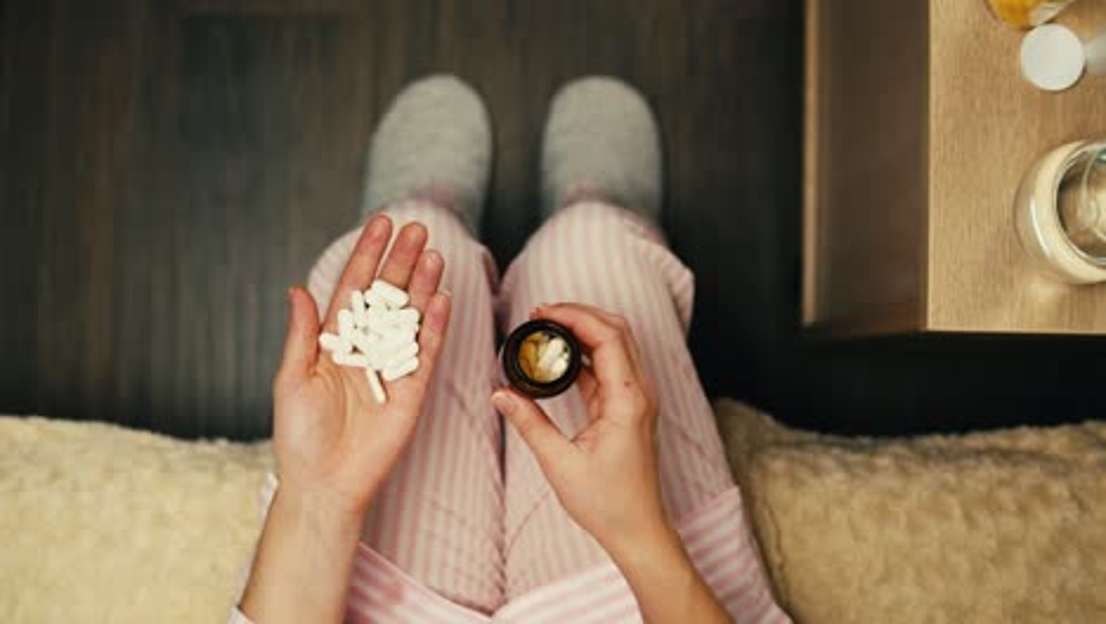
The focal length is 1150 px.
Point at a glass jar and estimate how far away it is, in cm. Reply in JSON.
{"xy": [530, 353], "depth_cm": 70.8}
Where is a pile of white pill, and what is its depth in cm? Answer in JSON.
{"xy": [376, 336], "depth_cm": 73.2}
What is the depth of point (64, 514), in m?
0.85
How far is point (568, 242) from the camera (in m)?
0.86
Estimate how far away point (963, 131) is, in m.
0.76
